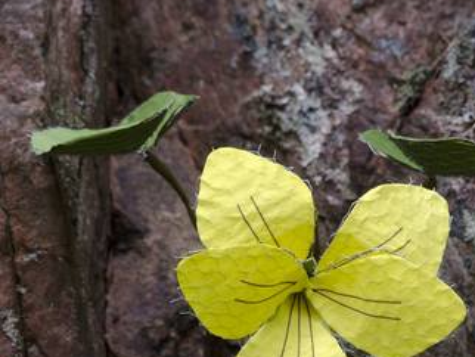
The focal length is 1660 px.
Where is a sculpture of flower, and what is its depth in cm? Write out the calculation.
Position in the image: (313, 292)
Edge pixels: (198, 230), (440, 340)
Size in the image = √((440 - 198)² + (340 - 230)²) = 266 px
True size ≈ 23.9 cm
Depth = focal length × true size / size in the image = 1660 × 23.9 / 266 = 149.2 cm
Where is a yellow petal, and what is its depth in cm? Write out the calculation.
Position in the image: (387, 306)
Edge pixels: (307, 291), (462, 320)
Size in the image = √((462 - 307)² + (320 - 291)²) = 158 px
True size ≈ 14.2 cm
Depth = focal length × true size / size in the image = 1660 × 14.2 / 158 = 149.2 cm
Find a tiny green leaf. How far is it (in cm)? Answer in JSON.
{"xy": [443, 154], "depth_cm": 158.8}
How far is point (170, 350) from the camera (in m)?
2.03
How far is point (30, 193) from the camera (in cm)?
188.0
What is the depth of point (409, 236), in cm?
150.7
